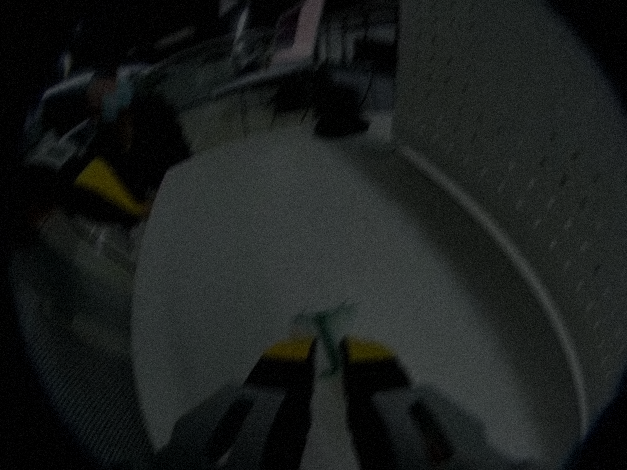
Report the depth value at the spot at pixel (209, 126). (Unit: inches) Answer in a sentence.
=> The z-distance from the camera to the spot at pixel (209, 126) is 106.1 in.
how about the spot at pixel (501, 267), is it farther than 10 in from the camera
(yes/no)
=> no
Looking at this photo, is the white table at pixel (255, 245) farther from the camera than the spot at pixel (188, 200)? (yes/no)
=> no
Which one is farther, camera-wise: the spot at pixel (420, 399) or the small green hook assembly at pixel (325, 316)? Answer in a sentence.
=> Between the spot at pixel (420, 399) and the small green hook assembly at pixel (325, 316), the more distant from the lens is the small green hook assembly at pixel (325, 316).
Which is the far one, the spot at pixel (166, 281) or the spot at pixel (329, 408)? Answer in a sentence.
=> Of the spot at pixel (166, 281) and the spot at pixel (329, 408), the one farther from the camera is the spot at pixel (166, 281).
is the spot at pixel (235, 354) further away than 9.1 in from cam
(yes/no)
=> no
